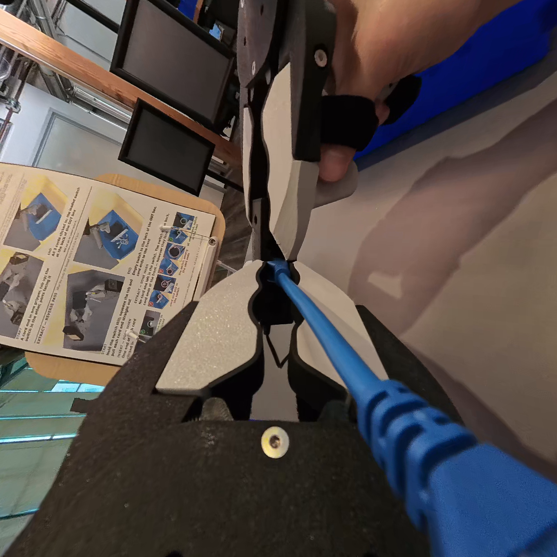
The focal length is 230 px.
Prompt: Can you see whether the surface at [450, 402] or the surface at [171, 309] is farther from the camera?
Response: The surface at [171, 309].

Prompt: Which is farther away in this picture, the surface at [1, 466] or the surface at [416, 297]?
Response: The surface at [1, 466].

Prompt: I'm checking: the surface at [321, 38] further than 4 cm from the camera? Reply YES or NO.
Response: YES.

